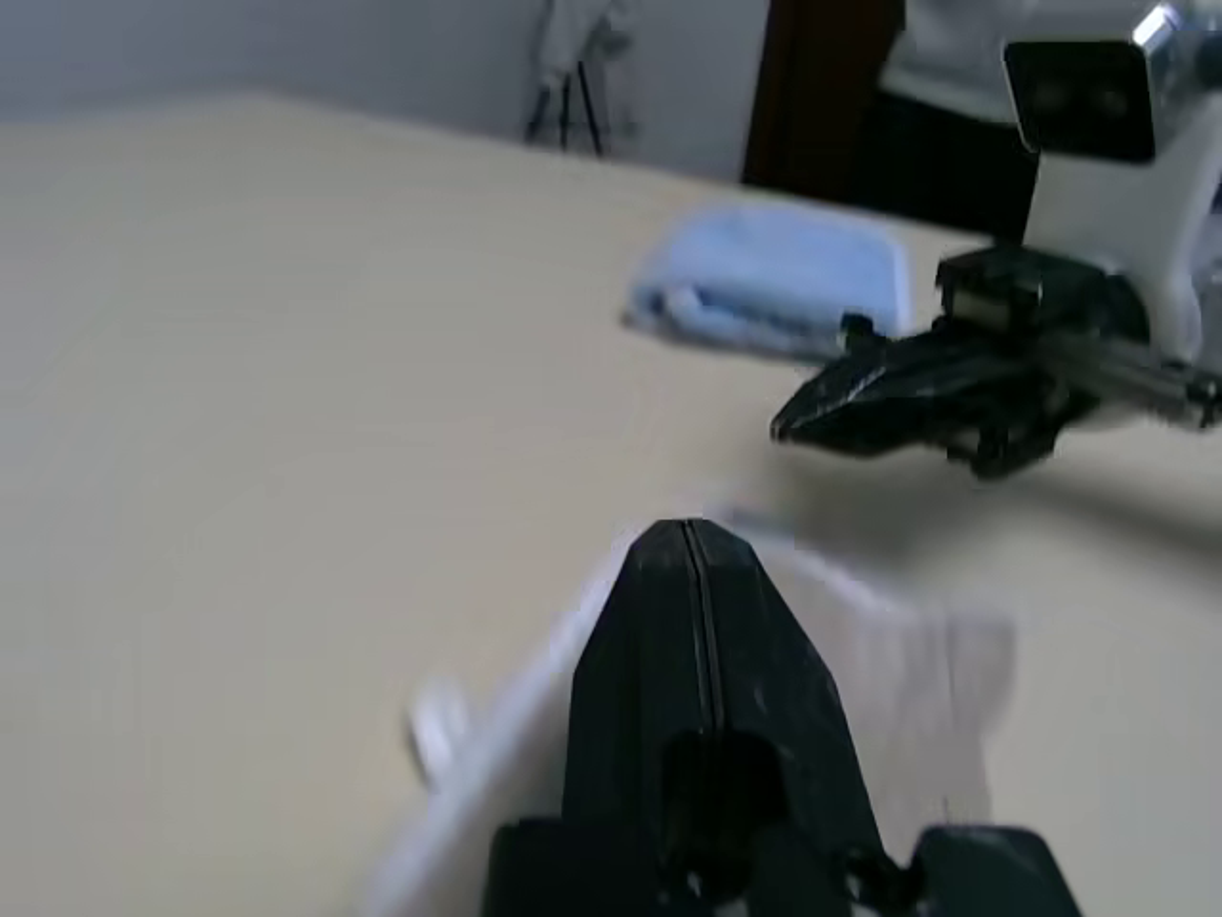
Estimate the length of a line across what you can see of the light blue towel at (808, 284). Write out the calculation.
Real span ≈ 14.0 cm
Opposite edges: (647, 258), (907, 300)
Apparent span = sqrt((907 - 647)^2 + (300 - 258)^2) = 263 px
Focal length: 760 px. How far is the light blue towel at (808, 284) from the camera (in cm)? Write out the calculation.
Depth = focal length * real span / apparent span = 760 * 14.0 / 263 = 40.5 cm
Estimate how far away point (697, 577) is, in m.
0.10
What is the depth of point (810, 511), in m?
0.31
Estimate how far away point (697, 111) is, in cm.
127.1
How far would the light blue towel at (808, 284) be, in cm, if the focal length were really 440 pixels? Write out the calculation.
Depth = focal length * real span / apparent span = 440 * 14.0 / 263 = 23.4 cm
